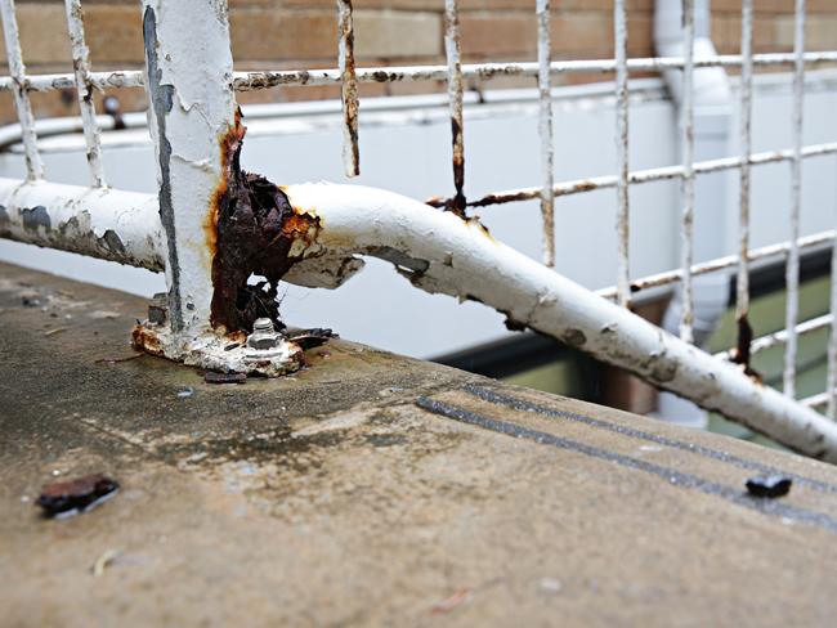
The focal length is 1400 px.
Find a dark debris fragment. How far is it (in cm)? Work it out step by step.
Pixel: (75, 496)
Opposite edges: (37, 505), (117, 483)
Apparent size = √((117 - 37)² + (505 - 483)²) = 83 px
Physical size ≈ 4.0 cm
Distance from the camera = focal length × physical size / apparent size = 1400 × 4.0 / 83 = 67.5 cm
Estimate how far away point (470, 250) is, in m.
0.920
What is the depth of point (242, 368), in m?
0.848
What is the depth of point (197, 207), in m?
0.842
